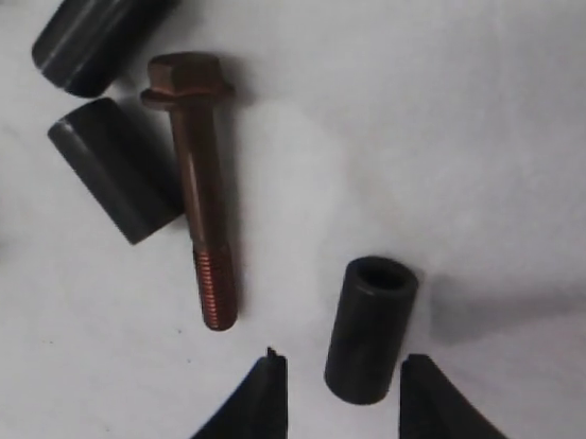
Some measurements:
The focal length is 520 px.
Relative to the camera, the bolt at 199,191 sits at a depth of 13.3 centimeters.
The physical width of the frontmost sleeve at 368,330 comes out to 1.8 centimeters.
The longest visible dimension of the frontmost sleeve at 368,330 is 3.9 centimeters.
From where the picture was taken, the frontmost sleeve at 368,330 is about 12.6 centimeters away.
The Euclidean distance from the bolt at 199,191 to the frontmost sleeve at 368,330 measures 5.5 centimeters.
